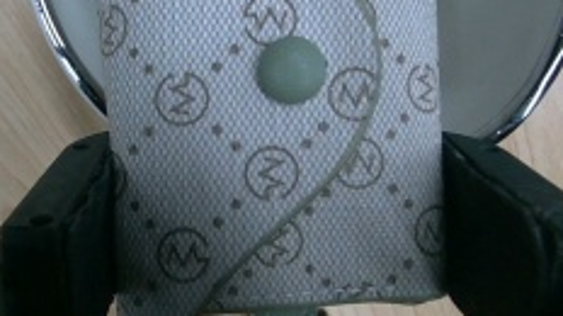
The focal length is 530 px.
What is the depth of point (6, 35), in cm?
18.2
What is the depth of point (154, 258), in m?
0.086
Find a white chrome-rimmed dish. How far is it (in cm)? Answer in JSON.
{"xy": [522, 47], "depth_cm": 11.9}
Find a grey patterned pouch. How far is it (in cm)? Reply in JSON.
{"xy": [265, 86], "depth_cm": 8.3}
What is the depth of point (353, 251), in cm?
8.6
